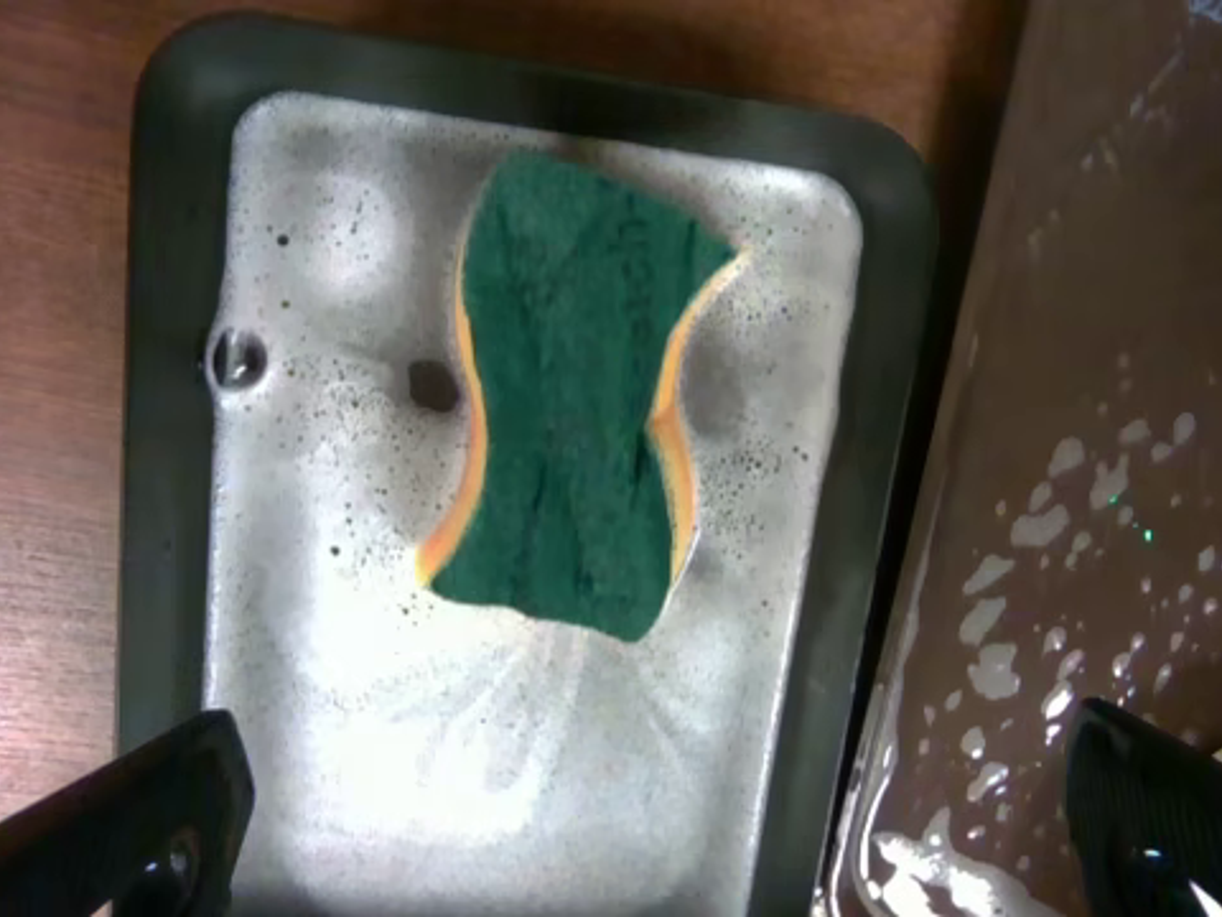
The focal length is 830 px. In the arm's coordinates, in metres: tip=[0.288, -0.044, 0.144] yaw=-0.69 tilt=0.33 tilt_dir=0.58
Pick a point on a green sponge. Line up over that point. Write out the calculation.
Green sponge: at (561, 543)
Going straight down, the gripper lands at: (612, 525)
Gap right in the picture ≈ -0.013 m
Gap up in the picture ≈ -0.004 m
Picture right, in the arm's axes = (cos(yaw), sin(yaw)) = (cos(-0.69), sin(-0.69)) = (0.771, -0.637)
Picture up, in the arm's axes = (-sin(yaw), cos(yaw)) = (0.637, 0.771)
Move = gap right × picture right + gap up × picture up = -0.013 × (0.771, -0.637) + (-0.004) × (0.637, 0.771) = (-0.013, 0.005) m
New position = tip + move = (0.288, -0.044) + (-0.013, 0.005) = (0.275, -0.039) m
Distance to move = √((-0.013)² + 0.005²) = 0.014 m
Lined up before the move (within 0.02 m)? 0.014 < 0.02, so yes
